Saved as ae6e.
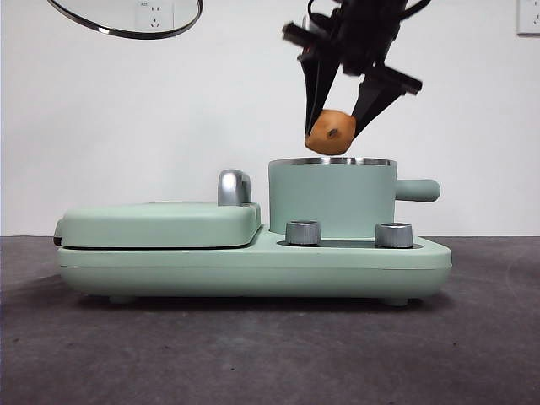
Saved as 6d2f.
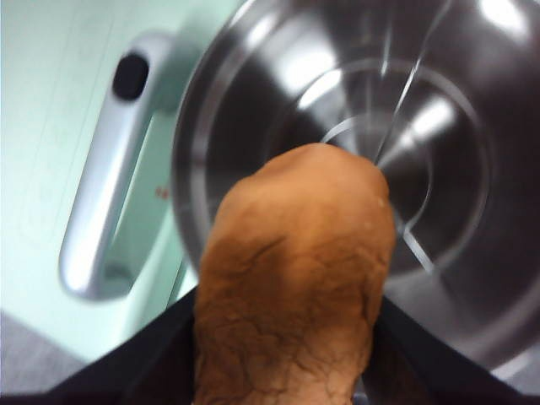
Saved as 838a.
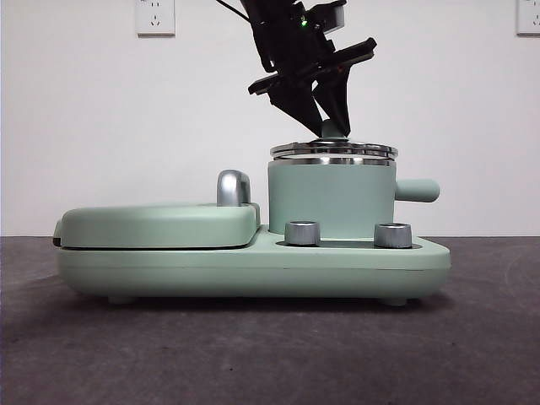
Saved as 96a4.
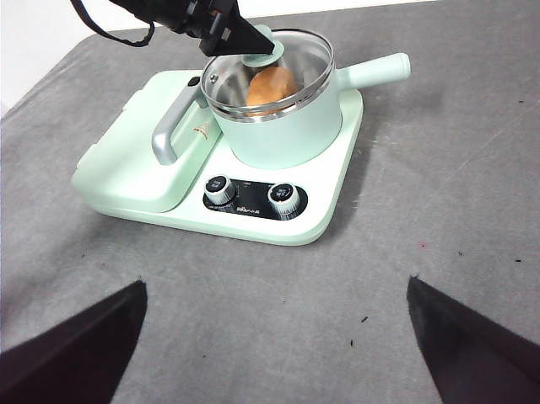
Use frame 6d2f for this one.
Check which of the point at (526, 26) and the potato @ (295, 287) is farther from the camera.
The point at (526, 26)
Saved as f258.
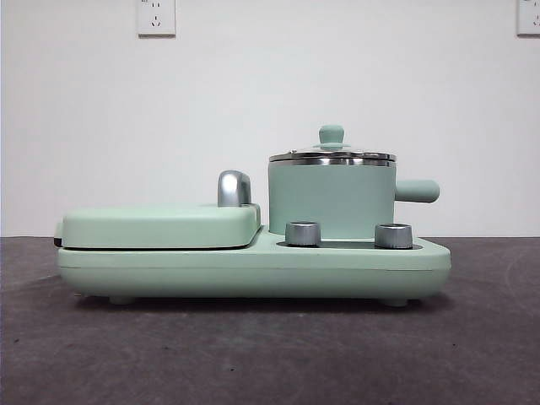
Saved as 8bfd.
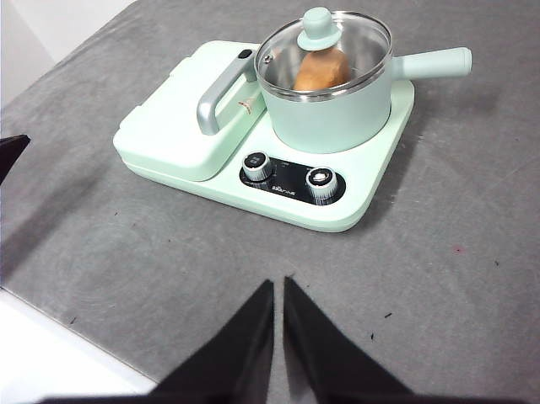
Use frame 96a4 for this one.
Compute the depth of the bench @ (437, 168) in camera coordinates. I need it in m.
About 0.476 m
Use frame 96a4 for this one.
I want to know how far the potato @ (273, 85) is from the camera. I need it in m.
About 0.436 m
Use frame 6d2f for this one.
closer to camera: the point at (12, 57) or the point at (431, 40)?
The point at (431, 40)
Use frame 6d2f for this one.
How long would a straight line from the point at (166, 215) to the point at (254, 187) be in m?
About 0.138 m
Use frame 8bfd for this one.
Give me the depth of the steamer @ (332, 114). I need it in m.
About 0.412 m
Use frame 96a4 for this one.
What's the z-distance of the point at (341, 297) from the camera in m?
About 0.405 m
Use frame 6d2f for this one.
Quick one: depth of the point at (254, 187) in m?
About 0.092 m
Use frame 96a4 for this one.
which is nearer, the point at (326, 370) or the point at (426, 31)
The point at (326, 370)
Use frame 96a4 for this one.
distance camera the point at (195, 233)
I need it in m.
About 0.512 m
